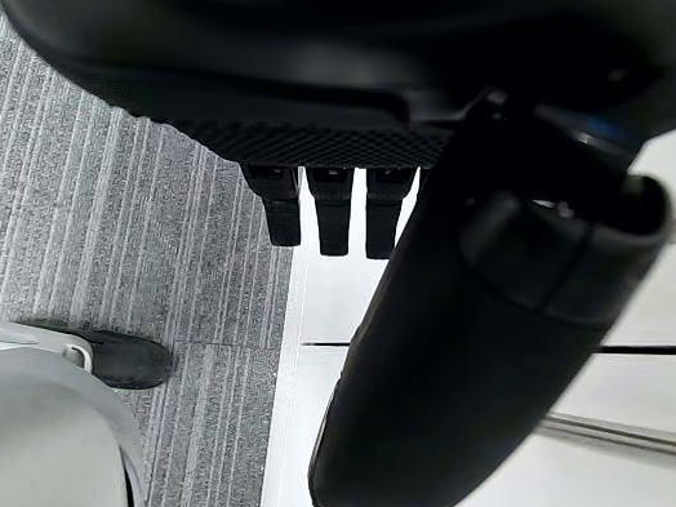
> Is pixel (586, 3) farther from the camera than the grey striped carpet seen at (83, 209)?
No.
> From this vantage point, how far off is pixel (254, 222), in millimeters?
Approximately 619 mm.
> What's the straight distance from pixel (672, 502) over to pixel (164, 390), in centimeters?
Approximately 55.5 cm.
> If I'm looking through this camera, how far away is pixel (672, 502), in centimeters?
Approximately 11.0 cm.
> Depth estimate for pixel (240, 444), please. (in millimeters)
Approximately 551 mm.
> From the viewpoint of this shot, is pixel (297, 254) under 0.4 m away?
No.
